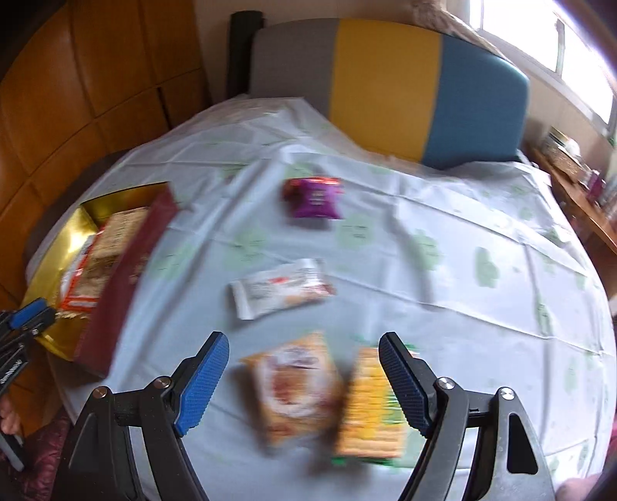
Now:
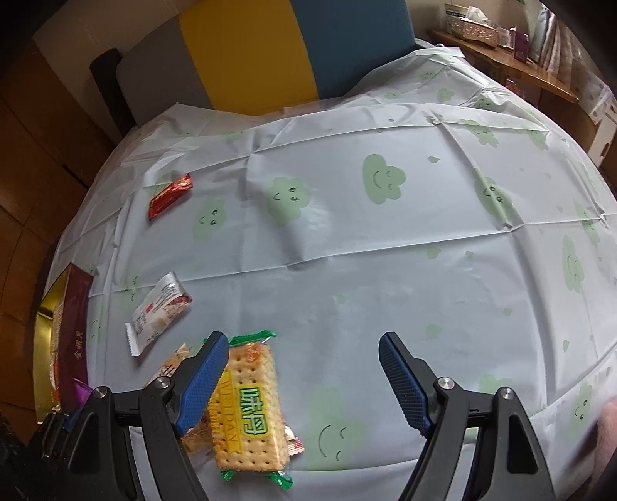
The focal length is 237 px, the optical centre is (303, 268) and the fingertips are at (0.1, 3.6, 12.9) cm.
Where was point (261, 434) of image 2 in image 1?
[396, 424]
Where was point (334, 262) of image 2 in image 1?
[450, 314]
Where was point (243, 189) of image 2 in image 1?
[388, 223]
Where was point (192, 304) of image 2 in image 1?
[333, 297]
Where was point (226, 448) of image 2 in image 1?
[362, 434]
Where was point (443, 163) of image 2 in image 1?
[521, 275]
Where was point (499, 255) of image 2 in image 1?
[534, 351]
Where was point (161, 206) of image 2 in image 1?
[302, 191]
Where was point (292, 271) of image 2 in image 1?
[422, 308]
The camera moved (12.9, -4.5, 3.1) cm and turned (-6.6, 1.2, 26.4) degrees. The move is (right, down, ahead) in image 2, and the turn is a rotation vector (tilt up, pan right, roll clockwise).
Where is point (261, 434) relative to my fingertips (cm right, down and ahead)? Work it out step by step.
In image 1: (396, 424)
Lens distortion: too large to triangulate
Estimated depth ≈ 11.6 cm
Right of the camera ≈ -2.5 cm
Down from the camera ≈ 10.0 cm
Offset = (right, down, depth) - fingertips = (-2.5, 10.0, 11.6) - (0.1, 3.6, 12.9) = (-2.6, 6.4, -1.3) cm
Between the fingers? no
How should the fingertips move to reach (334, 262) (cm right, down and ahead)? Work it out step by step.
In image 1: (450, 314)
Lens distortion: too large to triangulate
Estimated depth ≈ 18.9 cm
Right of the camera = (x - centre x) × depth / focal length = (334 - 303) × 18.9 / 237 = 2.5 cm
Down from the camera = (y - centre y) × depth / focal length = (262 - 268) × 18.9 / 237 = -0.5 cm
Offset = (right, down, depth) - fingertips = (2.5, -0.5, 18.9) - (0.1, 3.6, 12.9) = (2.4, -4.1, 6.0) cm
Between the fingers? no
